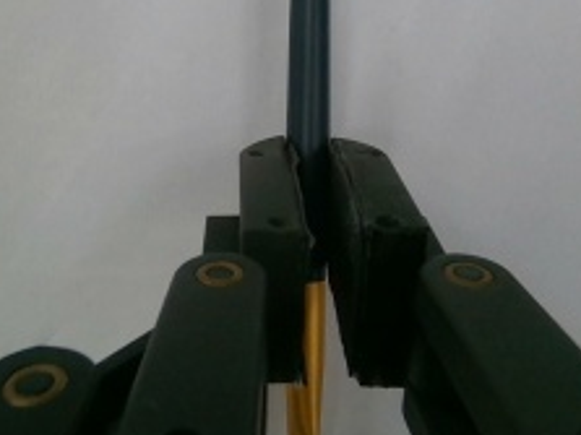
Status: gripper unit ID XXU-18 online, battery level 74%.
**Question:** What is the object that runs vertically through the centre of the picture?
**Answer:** A slender pen- or pencil-like stick

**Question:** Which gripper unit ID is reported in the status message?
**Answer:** XXU-18

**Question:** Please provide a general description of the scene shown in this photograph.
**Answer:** A black two-jawed gripper holds a slender object upright in the centre of the view. The object is dark in its upper part and yellow-orange in its lower part. The background is a plain, pale grey surface.

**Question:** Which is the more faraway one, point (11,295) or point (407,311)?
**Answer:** point (11,295)

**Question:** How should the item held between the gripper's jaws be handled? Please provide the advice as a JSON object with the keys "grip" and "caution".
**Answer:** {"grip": "Hold the slender item firmly but gently between both jaws.", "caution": "Avoid excessive pressure or sideways force, which could bend or break it."}

